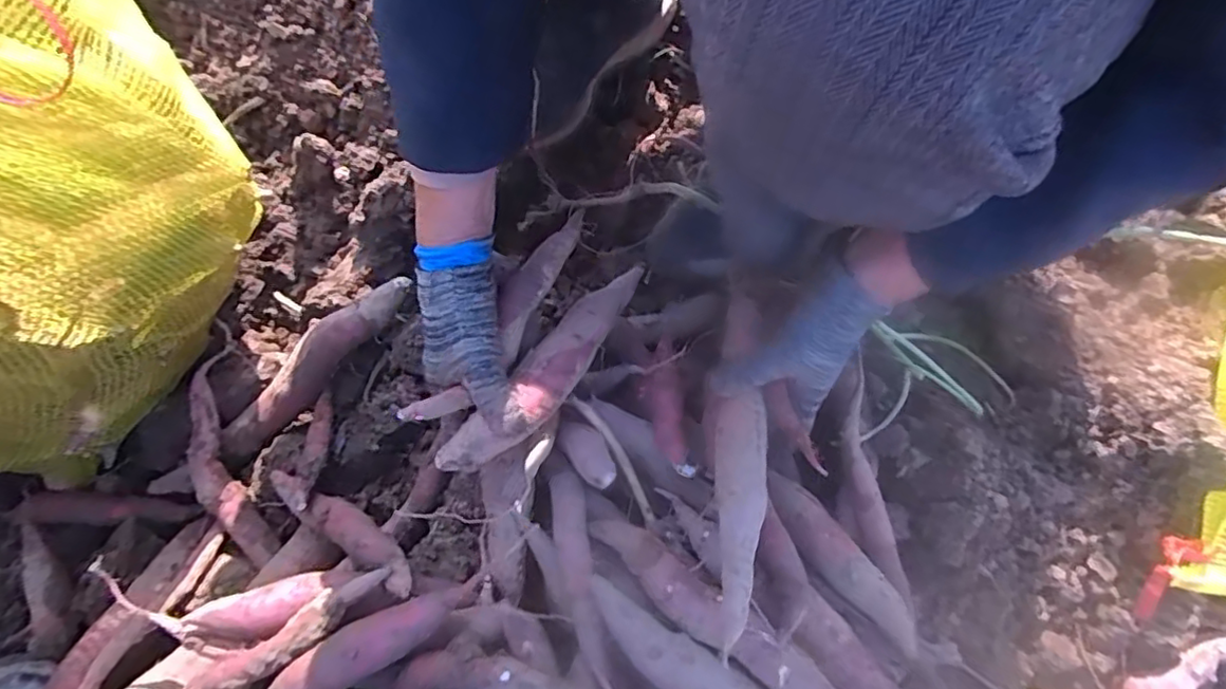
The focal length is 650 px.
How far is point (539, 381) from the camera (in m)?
0.46
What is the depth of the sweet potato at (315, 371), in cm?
54.5
